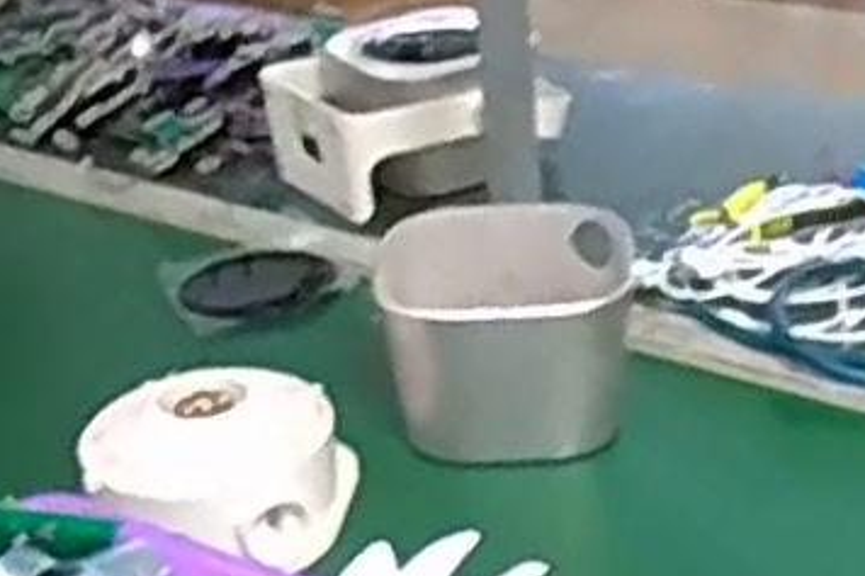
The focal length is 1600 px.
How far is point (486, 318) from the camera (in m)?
0.878
